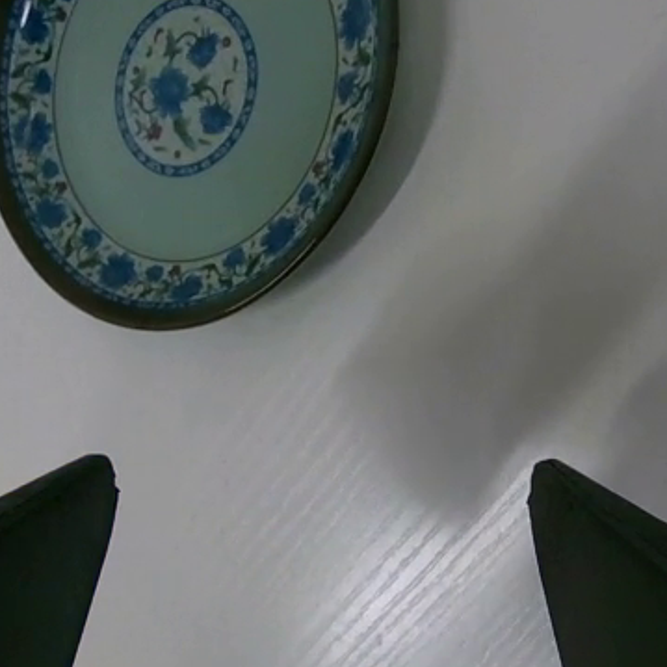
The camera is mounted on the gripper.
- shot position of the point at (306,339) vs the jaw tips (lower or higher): higher
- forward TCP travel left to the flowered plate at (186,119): 0.12 metres
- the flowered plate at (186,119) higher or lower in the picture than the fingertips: higher
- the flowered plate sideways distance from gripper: 0.04 metres left
